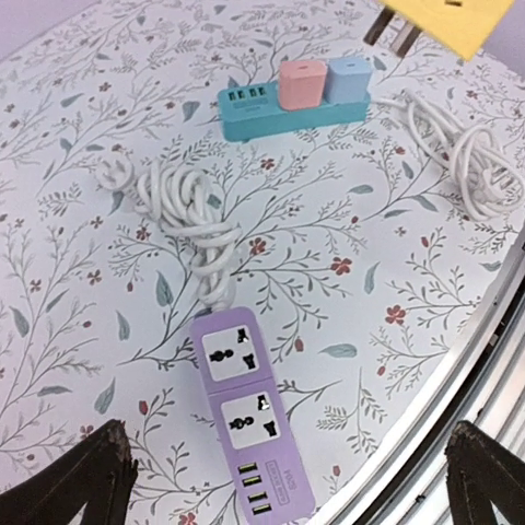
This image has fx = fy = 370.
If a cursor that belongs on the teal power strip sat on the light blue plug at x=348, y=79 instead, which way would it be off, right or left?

Right.

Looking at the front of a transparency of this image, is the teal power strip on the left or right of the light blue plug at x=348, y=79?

Left.

